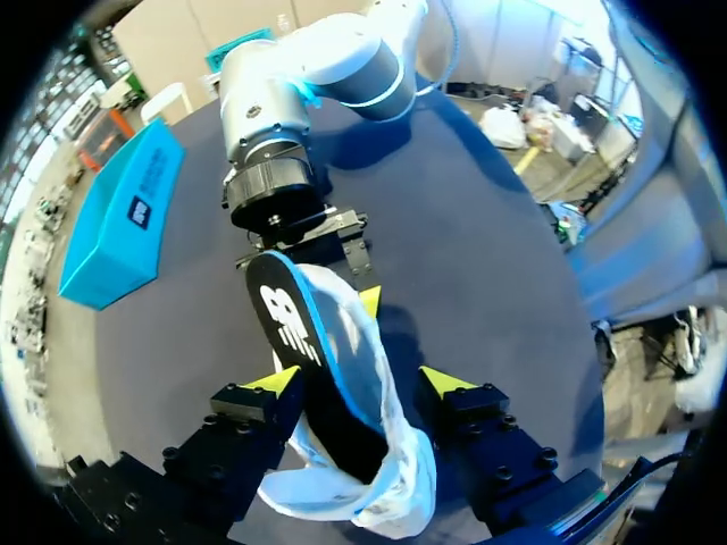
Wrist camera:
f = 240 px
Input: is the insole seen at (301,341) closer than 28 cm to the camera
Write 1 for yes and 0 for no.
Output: 1
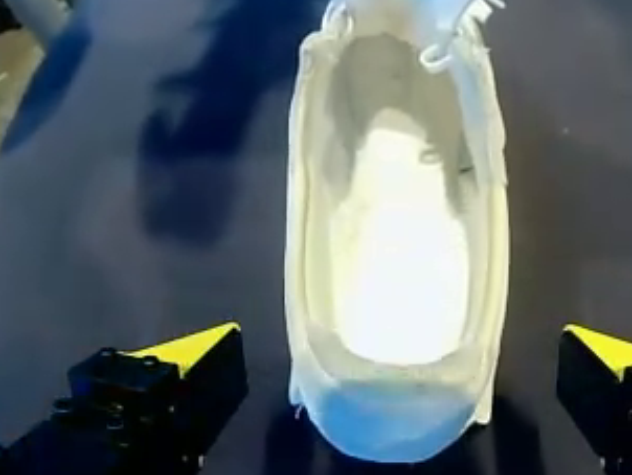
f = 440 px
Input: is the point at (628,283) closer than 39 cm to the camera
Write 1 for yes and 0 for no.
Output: 1
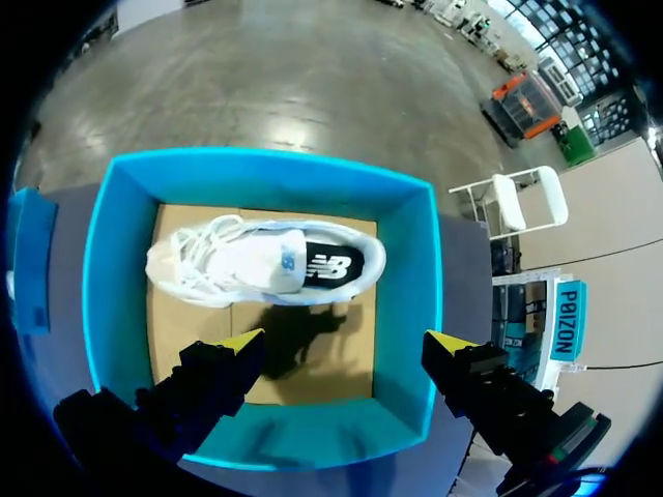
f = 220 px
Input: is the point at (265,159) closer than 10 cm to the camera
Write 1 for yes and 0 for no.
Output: 0
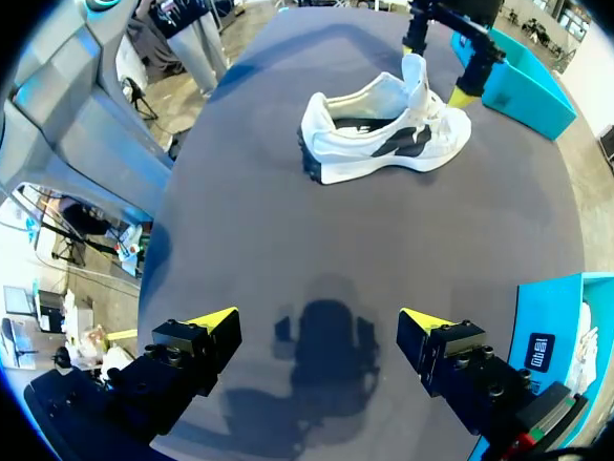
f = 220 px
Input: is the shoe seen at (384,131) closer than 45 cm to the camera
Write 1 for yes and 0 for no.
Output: 1
